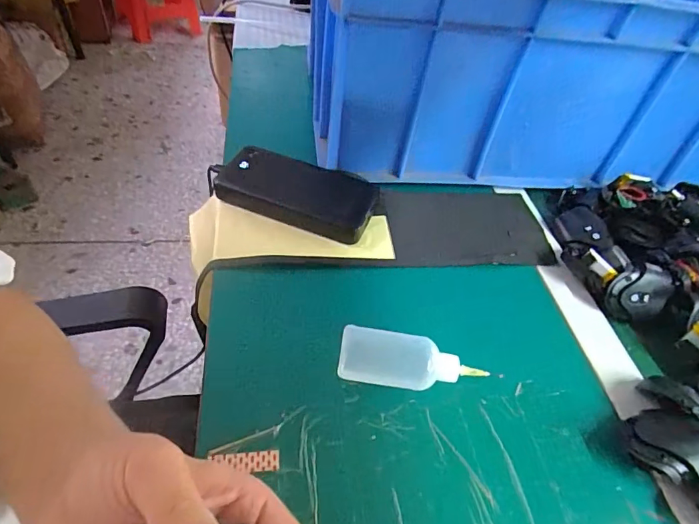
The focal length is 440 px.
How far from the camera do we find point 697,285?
1.263ft

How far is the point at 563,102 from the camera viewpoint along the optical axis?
1.488ft

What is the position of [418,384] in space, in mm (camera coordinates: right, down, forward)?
(49, 86, 311)

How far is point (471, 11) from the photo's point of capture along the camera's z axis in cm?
35.8

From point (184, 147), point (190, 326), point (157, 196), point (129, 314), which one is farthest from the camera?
point (184, 147)

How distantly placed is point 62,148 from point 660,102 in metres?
1.984

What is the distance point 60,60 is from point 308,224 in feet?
7.971

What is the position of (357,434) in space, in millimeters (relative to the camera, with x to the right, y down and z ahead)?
(5, 117, 299)

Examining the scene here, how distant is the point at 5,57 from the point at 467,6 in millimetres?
1833

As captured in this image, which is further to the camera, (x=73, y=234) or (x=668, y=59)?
(x=73, y=234)

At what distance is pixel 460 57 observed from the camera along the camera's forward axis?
40.2 cm

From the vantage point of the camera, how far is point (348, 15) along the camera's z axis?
0.359m

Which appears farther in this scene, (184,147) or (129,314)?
(184,147)

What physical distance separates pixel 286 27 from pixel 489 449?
70.4cm

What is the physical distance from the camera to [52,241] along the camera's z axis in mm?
1404

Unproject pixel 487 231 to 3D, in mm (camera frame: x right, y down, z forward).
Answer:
(138, -30, 441)

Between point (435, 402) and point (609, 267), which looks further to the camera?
point (609, 267)

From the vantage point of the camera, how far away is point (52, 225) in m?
1.451

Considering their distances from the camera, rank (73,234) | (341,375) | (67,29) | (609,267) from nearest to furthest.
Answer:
(341,375) → (609,267) → (73,234) → (67,29)

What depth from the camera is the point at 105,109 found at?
2092mm

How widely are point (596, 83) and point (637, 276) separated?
0.201 metres

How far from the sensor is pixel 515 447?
303 mm

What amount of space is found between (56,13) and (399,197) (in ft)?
8.362
